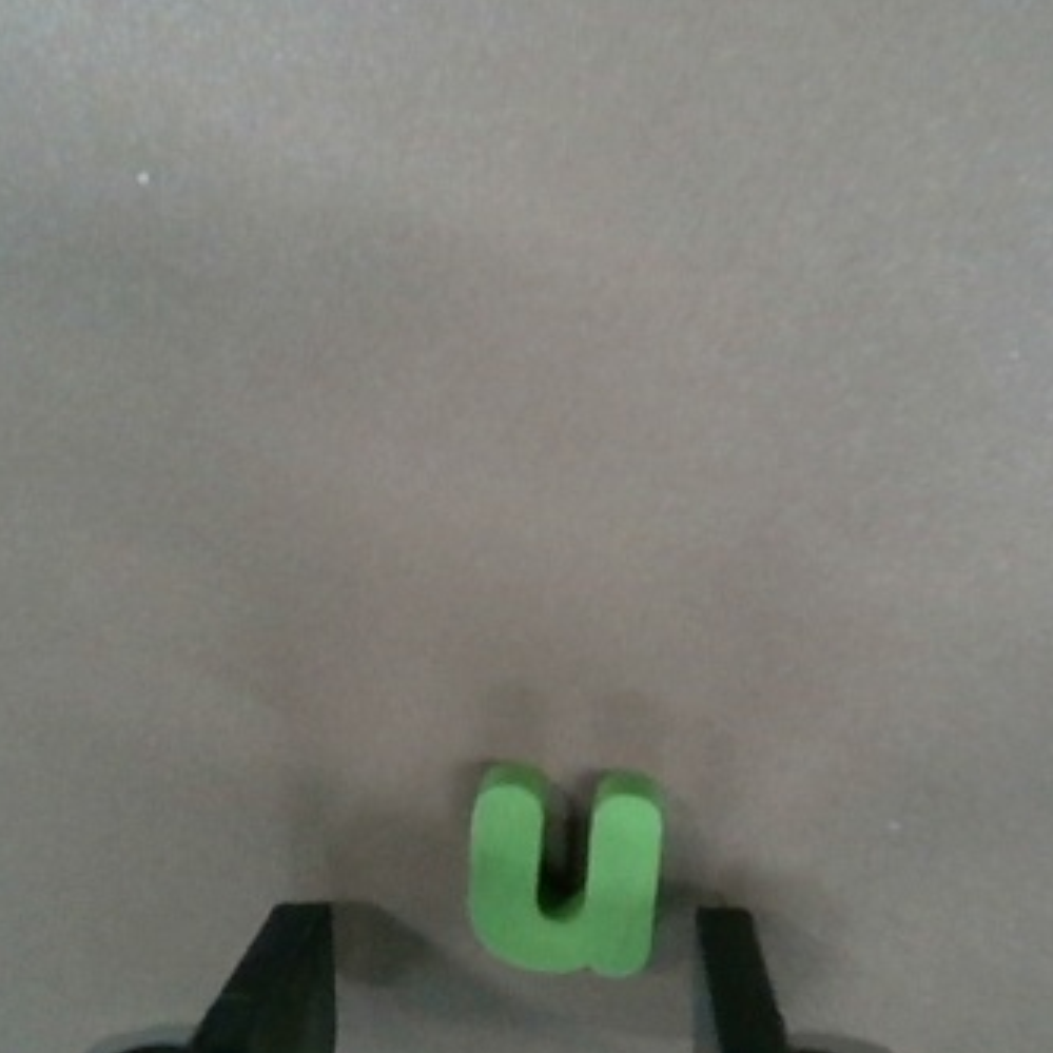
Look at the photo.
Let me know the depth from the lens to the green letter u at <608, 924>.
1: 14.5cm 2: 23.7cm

1: 14.5cm

